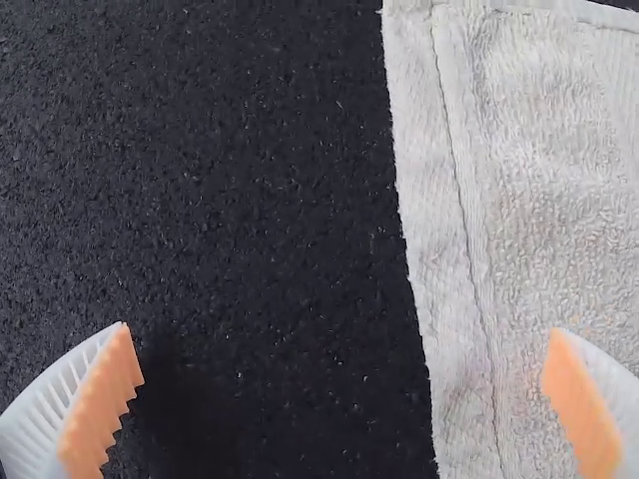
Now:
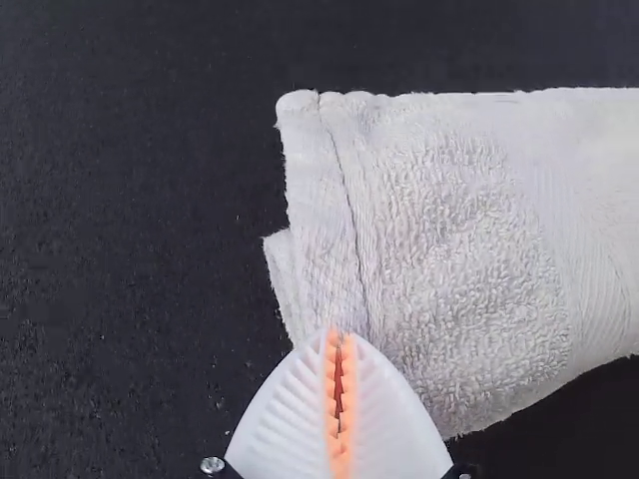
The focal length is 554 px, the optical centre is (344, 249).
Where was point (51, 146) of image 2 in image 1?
out of view
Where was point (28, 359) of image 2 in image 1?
out of view
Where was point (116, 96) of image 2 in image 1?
out of view
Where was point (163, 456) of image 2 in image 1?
out of view
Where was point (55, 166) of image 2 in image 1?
out of view
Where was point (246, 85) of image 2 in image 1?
out of view
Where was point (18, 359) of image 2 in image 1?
out of view
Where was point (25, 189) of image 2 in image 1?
out of view
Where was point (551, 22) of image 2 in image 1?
out of view
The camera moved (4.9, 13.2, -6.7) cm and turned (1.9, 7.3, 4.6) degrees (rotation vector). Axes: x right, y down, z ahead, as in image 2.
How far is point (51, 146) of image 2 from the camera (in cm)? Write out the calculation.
Match in image 1: out of view, so can't triangulate
Depth by eye: about 15.5 cm
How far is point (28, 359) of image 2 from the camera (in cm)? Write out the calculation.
Match in image 1: out of view, so can't triangulate
Depth by eye: about 13.6 cm
